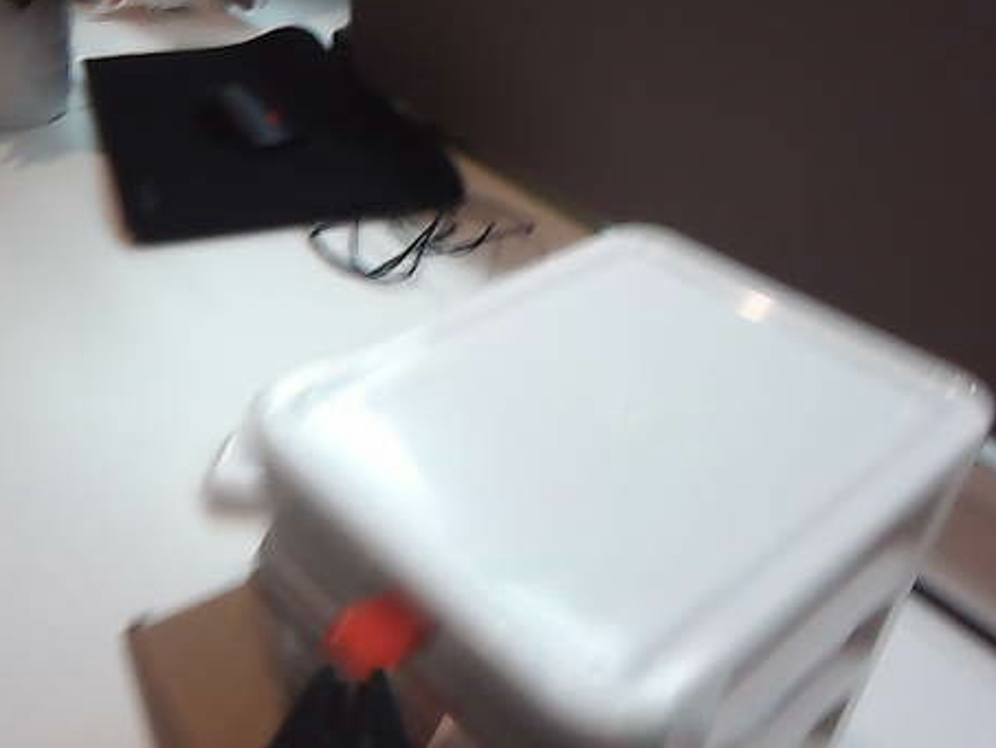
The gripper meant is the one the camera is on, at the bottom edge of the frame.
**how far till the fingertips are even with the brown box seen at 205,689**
17.8 cm

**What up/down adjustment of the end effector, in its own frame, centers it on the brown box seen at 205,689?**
down: 22.3 cm

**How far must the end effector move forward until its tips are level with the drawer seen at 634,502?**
12.0 cm

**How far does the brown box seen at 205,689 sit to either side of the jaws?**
left: 8.3 cm

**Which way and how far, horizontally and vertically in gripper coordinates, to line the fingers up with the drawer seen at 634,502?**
right: 5.1 cm and down: 8.0 cm

